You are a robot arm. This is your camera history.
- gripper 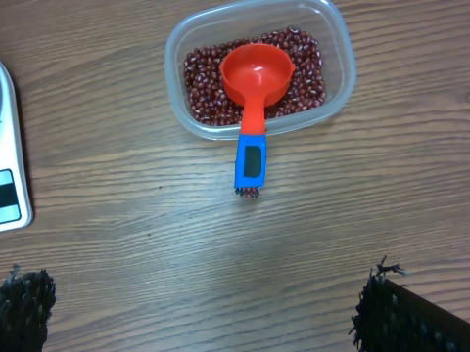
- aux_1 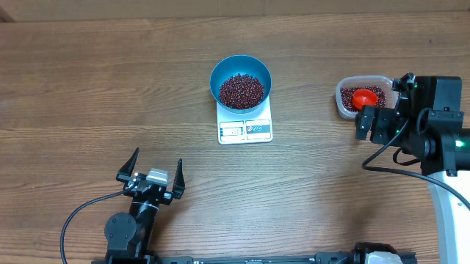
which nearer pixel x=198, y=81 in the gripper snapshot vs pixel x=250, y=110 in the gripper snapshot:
pixel x=250, y=110 in the gripper snapshot
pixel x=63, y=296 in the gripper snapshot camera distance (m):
0.321
